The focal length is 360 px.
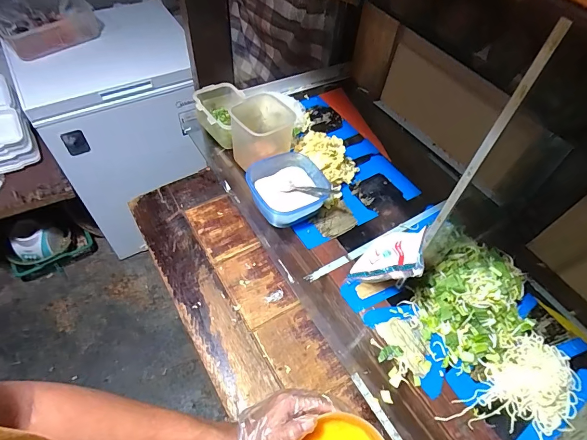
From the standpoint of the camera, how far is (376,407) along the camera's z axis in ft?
1.476

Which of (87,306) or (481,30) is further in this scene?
(87,306)

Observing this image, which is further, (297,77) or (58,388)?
(297,77)

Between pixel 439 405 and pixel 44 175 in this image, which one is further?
pixel 44 175

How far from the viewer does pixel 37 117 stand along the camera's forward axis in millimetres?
1025

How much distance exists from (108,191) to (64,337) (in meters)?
0.631

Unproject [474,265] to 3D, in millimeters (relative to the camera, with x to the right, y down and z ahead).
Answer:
(270, 68, 537)

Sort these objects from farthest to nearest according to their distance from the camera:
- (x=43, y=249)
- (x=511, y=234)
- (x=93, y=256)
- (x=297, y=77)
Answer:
(x=93, y=256)
(x=43, y=249)
(x=297, y=77)
(x=511, y=234)

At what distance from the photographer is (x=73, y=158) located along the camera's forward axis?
1.205 metres

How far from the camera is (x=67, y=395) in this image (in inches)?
15.85

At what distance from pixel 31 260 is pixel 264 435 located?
1.474 meters

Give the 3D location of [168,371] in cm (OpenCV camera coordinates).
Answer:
(-49.1, 59.6, 143.2)

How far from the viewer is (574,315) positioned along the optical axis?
55.1 centimetres

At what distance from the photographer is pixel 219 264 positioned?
71.8 centimetres

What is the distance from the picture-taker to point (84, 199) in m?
1.329

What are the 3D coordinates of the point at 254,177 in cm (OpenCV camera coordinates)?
(-6.9, -7.5, 64.4)

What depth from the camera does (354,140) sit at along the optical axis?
77.1cm

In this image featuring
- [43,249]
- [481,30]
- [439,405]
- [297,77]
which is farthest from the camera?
[43,249]

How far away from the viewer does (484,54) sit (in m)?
0.574

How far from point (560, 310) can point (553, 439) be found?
19.7 cm

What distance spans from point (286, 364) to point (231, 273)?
0.202 meters

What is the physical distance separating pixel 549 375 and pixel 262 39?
1.286 m

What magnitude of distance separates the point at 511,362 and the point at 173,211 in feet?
2.189
